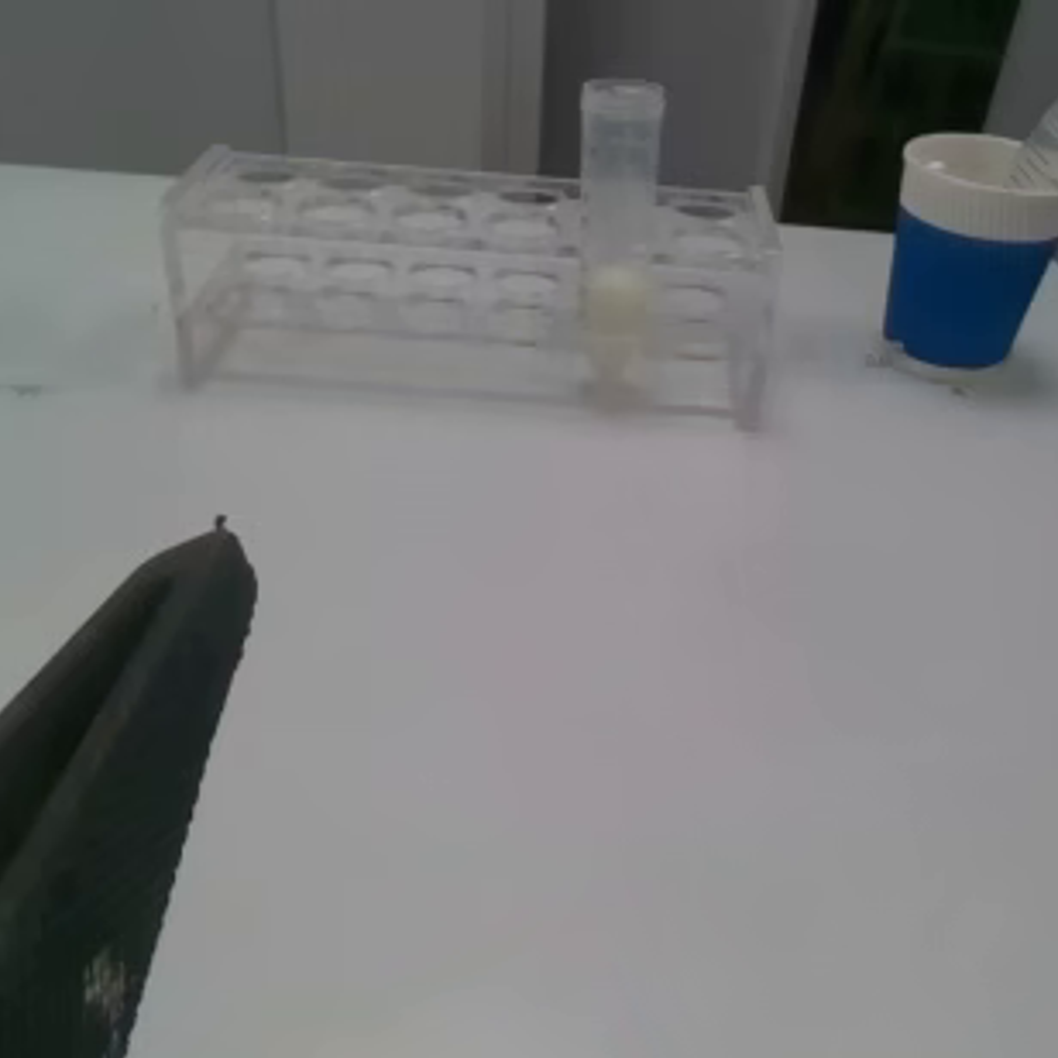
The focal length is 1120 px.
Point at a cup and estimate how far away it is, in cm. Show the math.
Location: (984, 224)
Edges: (971, 370), (999, 138)
Size in pixels = √((999 - 971)² + (370 - 138)²) = 234 px
True size ≈ 10.2 cm
Depth = focal length × true size / size in pixels = 1120 × 10.2 / 234 = 48.8 cm
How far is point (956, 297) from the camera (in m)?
0.478
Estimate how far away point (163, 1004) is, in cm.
24.4
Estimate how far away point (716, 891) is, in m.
0.277
